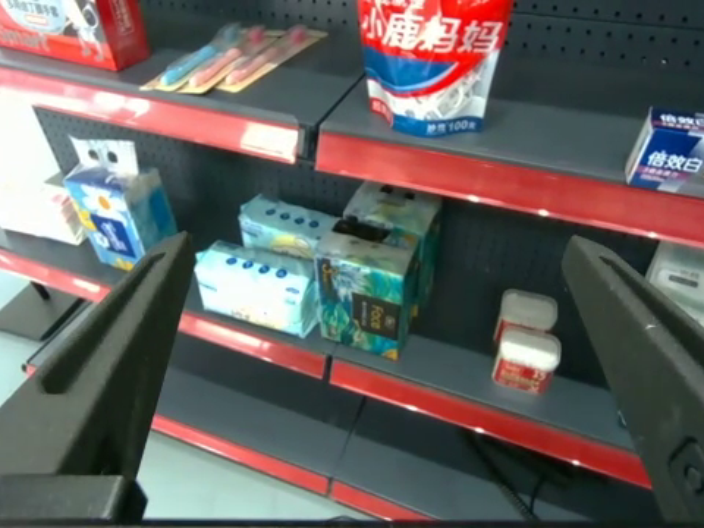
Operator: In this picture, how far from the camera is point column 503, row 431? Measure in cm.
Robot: 69.6 centimetres.
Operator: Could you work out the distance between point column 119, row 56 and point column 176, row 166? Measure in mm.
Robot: 384 millimetres.
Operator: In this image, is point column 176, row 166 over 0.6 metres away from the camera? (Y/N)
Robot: Y.
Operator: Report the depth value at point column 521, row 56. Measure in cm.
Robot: 65.0 centimetres.
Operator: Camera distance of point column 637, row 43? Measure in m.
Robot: 0.600 metres.
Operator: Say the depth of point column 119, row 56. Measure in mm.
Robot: 607 millimetres.
